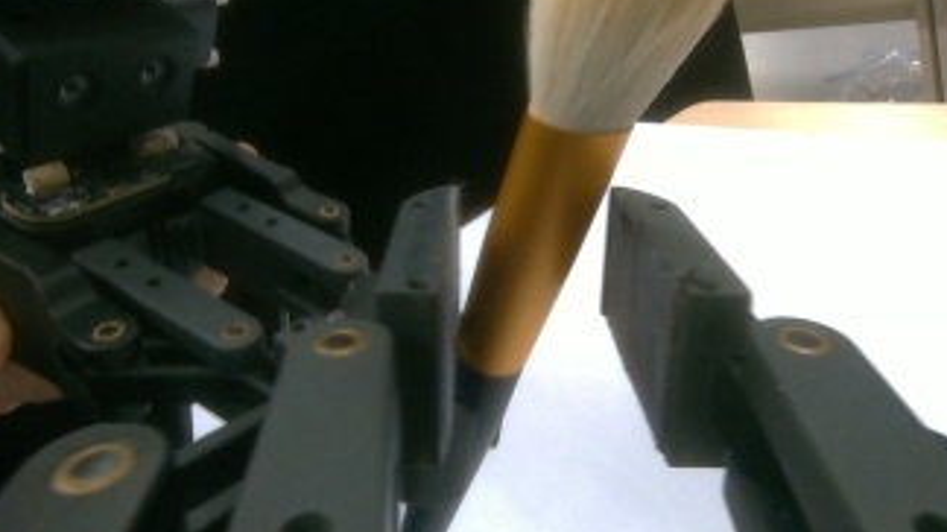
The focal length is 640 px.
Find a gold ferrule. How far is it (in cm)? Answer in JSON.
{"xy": [559, 171], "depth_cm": 8.4}
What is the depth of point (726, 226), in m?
0.403
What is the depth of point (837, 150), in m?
0.433
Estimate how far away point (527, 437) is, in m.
0.305
